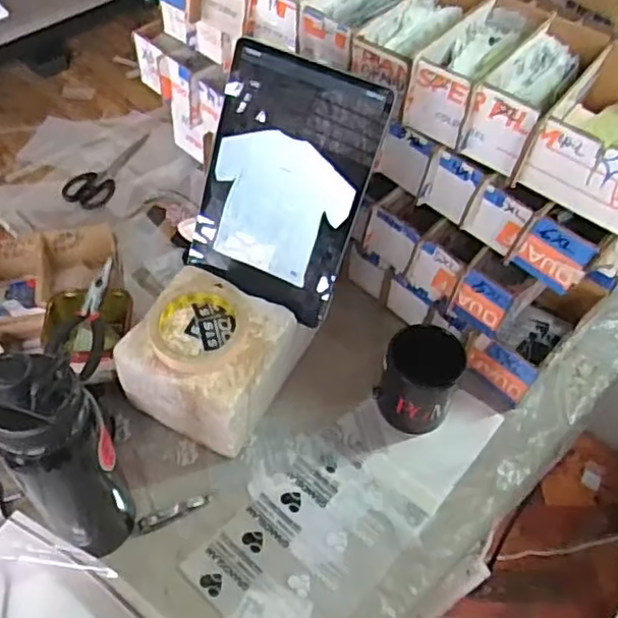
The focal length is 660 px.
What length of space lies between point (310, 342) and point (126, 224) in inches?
12.13

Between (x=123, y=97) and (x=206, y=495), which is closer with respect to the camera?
(x=206, y=495)

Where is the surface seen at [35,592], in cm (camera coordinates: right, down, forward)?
(-25.6, 26.4, 60.4)

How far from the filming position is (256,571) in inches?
24.84

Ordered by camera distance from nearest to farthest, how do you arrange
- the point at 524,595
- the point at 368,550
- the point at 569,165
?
the point at 569,165
the point at 368,550
the point at 524,595

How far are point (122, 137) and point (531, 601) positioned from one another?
114.6 cm

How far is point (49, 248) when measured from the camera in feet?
2.594

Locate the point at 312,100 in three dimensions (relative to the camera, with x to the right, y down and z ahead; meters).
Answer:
(0.003, -0.194, 0.620)

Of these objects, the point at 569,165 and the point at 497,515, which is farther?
the point at 497,515

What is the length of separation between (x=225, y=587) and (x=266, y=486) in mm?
109

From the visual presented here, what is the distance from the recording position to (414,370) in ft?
2.219

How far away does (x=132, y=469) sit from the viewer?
0.685 meters

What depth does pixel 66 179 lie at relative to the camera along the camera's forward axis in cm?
98.0

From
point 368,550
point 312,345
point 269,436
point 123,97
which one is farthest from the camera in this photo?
point 123,97

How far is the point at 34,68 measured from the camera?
1.135m

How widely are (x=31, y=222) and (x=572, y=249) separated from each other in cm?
71.5

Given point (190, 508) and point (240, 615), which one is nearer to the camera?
point (240, 615)

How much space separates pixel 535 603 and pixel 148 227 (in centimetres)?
104.1

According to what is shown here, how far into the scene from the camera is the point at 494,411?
0.753m

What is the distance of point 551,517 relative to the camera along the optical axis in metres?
1.440

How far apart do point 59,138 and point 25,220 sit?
178 millimetres

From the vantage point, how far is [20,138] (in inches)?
41.09

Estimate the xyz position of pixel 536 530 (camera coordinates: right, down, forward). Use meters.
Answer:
(0.500, 0.490, 1.455)
